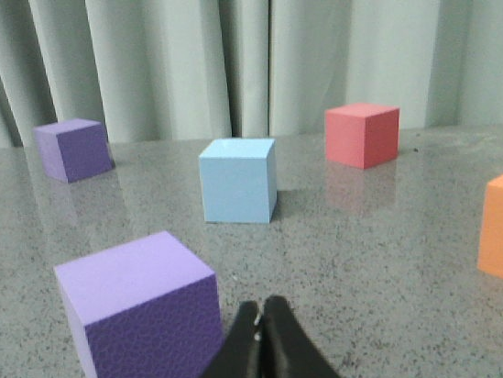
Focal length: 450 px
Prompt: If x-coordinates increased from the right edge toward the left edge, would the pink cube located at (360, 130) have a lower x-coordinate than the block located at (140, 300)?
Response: yes

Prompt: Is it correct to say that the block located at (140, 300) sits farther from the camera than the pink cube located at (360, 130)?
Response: no

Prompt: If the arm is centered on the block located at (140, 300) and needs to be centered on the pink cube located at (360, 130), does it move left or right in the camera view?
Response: right

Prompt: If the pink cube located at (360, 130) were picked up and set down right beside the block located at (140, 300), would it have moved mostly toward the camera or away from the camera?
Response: toward the camera

